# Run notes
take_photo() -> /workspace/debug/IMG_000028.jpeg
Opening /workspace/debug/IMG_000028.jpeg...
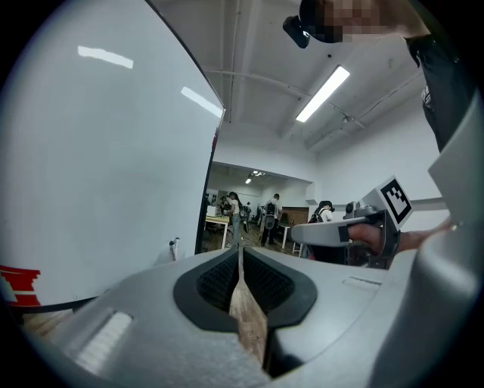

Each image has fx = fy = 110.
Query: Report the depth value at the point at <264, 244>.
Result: 3.49 metres.
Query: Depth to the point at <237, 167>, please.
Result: 2.99 metres.
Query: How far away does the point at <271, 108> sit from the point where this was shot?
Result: 2.27 metres.
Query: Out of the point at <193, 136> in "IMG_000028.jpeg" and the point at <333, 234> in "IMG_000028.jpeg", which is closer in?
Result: The point at <333, 234> in "IMG_000028.jpeg".
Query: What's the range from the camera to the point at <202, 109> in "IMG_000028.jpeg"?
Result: 0.44 metres.
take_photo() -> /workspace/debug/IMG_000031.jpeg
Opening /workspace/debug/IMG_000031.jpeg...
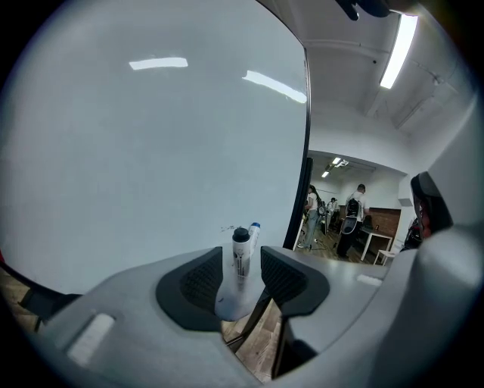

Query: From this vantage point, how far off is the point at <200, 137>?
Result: 0.12 metres.
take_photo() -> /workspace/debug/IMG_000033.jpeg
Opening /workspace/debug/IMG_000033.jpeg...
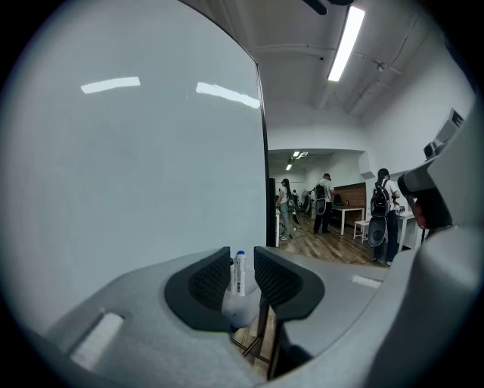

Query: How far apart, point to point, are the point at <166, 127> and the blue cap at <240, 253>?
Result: 0.26 metres.
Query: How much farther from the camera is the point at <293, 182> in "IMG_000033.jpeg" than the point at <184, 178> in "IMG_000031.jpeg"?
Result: 3.67 metres.
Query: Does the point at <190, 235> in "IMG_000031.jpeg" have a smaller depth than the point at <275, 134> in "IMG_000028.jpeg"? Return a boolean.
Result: True
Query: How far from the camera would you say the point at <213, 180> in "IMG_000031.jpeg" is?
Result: 0.14 metres.
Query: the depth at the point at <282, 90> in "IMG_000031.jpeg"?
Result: 0.19 metres.
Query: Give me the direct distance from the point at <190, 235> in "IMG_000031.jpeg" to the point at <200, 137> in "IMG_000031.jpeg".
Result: 0.12 metres.
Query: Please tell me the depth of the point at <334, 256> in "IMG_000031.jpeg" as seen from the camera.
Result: 1.98 metres.
